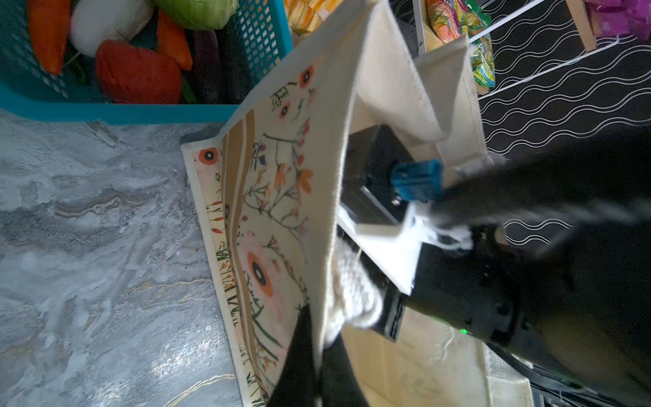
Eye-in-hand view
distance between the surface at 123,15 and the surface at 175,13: 5.0 cm.
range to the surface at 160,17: 28.1 cm.
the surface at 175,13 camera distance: 25.9 cm.
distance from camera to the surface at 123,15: 24.4 cm.
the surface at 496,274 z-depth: 13.1 cm.
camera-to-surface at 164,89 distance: 24.7 cm.
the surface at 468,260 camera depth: 13.8 cm.
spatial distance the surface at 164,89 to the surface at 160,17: 10.6 cm.
